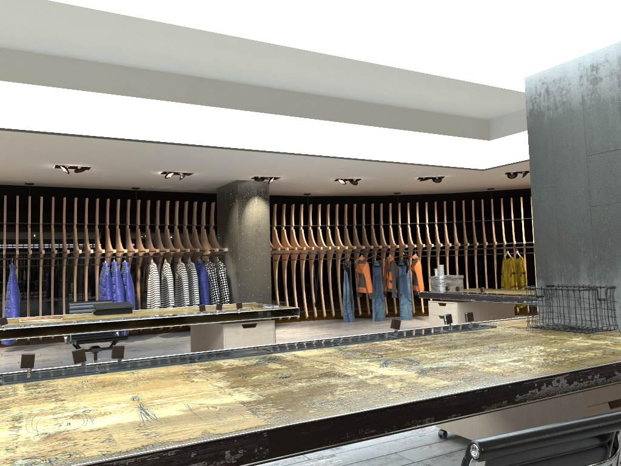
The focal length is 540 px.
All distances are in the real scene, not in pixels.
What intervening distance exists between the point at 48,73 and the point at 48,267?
13.1 m

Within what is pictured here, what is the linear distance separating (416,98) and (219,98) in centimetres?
192

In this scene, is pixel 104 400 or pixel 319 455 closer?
pixel 104 400

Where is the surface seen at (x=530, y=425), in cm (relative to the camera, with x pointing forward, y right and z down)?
(304, 124, 114)

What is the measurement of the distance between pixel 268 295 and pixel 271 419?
27.4 feet

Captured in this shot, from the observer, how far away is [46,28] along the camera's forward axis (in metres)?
3.47

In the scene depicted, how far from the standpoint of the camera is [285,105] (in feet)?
15.8

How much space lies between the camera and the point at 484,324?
3.84 metres

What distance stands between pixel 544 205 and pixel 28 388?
10.9 feet

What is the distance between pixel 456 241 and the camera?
38.0 feet

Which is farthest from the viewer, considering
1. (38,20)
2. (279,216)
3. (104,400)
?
(279,216)

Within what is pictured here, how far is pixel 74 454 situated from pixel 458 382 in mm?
1344

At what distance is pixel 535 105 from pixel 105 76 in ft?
10.5

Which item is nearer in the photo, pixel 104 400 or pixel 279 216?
pixel 104 400

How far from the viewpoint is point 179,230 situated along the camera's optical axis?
17.4 meters

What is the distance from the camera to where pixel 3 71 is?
3.73 metres

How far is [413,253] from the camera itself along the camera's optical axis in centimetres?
2592

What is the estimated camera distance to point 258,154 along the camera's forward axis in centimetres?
761

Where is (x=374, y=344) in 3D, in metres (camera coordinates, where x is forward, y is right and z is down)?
(3.05, 0.36, 0.68)

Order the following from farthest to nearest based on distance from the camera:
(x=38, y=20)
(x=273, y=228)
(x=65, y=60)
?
(x=273, y=228) > (x=65, y=60) > (x=38, y=20)

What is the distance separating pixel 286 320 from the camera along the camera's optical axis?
11829 millimetres

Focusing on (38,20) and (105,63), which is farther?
(105,63)

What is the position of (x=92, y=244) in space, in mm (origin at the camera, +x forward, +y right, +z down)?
(16107, -6530, 613)
